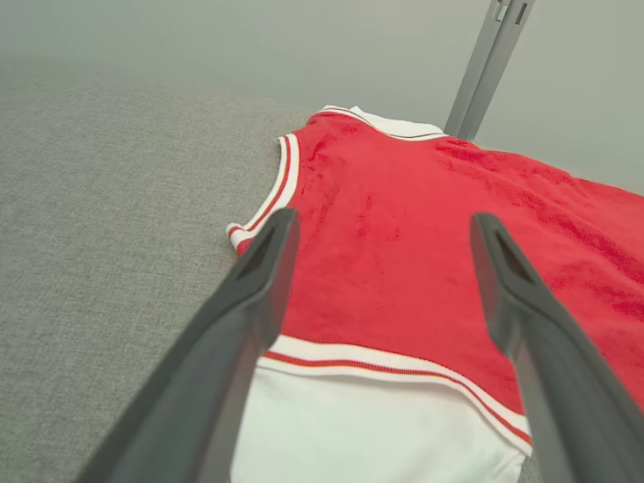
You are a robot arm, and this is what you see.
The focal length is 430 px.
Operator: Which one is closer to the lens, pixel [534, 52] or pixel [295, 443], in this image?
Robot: pixel [295, 443]
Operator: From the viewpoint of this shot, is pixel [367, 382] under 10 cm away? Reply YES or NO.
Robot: NO
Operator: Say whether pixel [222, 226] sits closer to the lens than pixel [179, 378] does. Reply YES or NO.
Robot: NO
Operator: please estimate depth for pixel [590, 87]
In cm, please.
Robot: 61.7 cm
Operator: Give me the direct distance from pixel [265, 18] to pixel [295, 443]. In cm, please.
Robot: 54.0 cm
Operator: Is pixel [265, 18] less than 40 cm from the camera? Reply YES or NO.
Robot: NO
